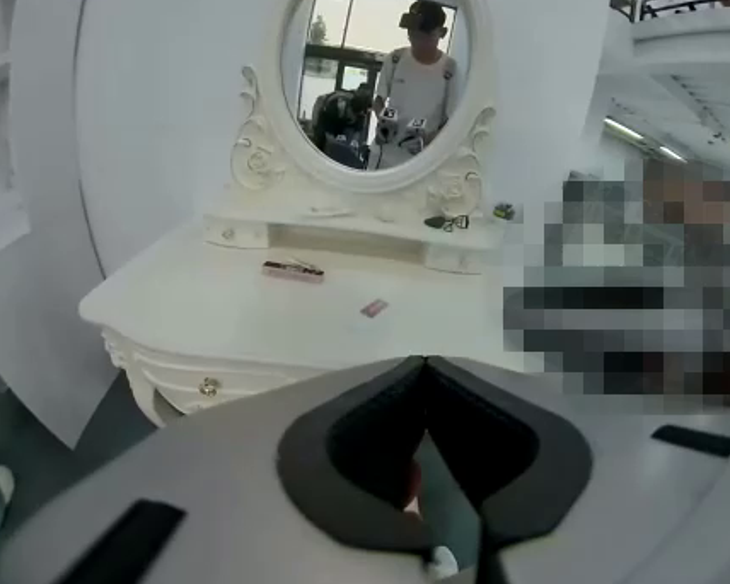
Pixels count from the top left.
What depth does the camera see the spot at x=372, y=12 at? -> 38.3 centimeters
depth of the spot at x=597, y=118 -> 219.6 centimeters
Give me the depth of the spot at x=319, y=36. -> 42.4 centimeters
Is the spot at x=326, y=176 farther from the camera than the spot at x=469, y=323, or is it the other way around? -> the spot at x=326, y=176
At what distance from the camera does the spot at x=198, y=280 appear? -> 49.6 centimeters
